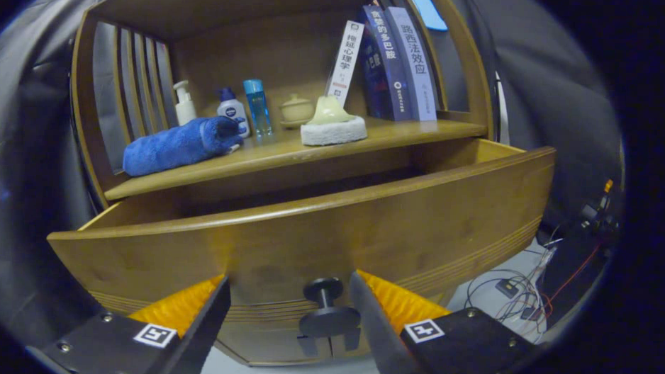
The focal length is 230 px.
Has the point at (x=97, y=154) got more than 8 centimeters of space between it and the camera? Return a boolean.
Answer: true
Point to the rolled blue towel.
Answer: (x=179, y=146)
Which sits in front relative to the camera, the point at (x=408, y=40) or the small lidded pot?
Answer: point at (x=408, y=40)
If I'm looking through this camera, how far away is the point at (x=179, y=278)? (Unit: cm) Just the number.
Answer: 13
